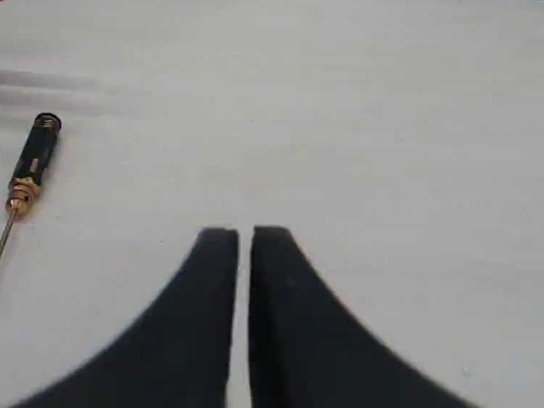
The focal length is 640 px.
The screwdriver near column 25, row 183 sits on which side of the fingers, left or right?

That's left.

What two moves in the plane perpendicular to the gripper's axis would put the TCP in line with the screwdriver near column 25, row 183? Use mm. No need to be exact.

It's 122 millimetres to the left and 93 millimetres down.

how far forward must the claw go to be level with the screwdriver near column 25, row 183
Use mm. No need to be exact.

228 millimetres along the approach axis.

